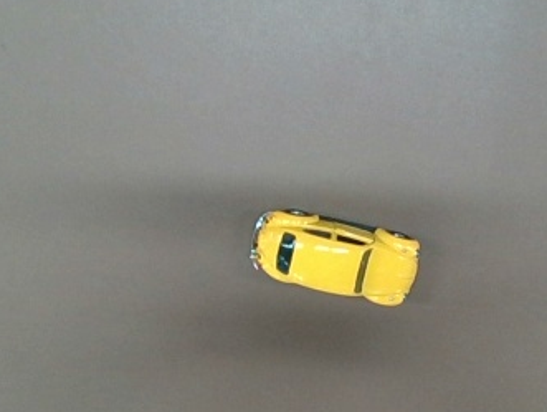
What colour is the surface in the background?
The surface is grey.
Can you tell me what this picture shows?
A small yellow toy car, seen from above, sits on a plain grey surface.
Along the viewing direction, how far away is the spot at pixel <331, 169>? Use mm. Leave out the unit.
421
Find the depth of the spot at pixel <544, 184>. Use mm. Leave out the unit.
410
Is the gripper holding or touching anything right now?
No gripper is visible in the photo, and nothing is seen being held or touched.
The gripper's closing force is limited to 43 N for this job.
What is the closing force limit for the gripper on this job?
The closing force limit is 43 N.
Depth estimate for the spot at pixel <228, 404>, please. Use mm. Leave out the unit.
459
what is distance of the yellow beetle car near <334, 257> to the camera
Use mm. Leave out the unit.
396
